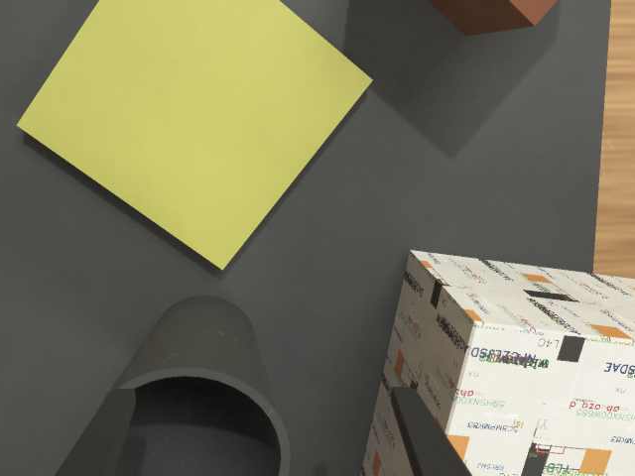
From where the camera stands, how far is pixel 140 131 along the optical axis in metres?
0.221

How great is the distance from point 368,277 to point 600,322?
0.093 m

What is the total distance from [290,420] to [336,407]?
0.023 m

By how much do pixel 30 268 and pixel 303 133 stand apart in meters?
0.129

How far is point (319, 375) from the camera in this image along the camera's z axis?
0.270m

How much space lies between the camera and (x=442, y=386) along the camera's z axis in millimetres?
203

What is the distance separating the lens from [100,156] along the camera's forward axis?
222 millimetres

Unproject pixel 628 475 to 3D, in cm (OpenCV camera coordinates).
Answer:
(10.8, 8.3, 20.9)

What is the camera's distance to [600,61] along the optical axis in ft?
0.801

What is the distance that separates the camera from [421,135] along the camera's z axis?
24.4cm

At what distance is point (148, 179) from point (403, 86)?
10.9 centimetres

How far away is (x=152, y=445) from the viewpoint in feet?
0.710

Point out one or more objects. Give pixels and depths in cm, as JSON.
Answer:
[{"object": "tile", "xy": [194, 110], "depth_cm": 22.1}]

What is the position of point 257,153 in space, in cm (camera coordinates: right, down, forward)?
(-2.4, -3.4, 22.9)

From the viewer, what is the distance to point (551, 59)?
24.1 cm
